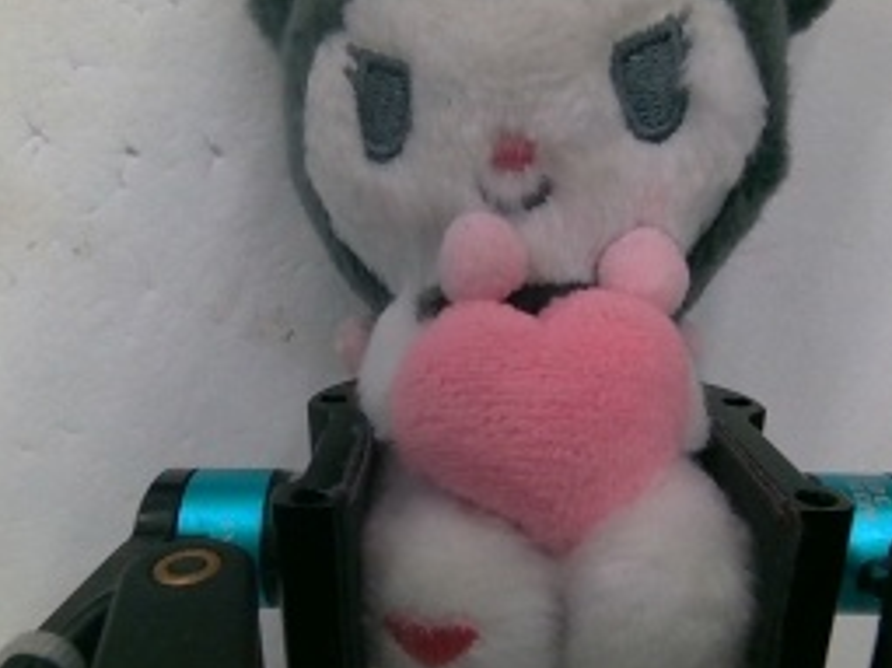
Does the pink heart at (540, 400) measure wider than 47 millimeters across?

no

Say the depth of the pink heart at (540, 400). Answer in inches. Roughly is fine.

I'd say 2 inches.

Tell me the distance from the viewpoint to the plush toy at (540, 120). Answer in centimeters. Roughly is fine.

The plush toy at (540, 120) sits about 6 centimeters away.

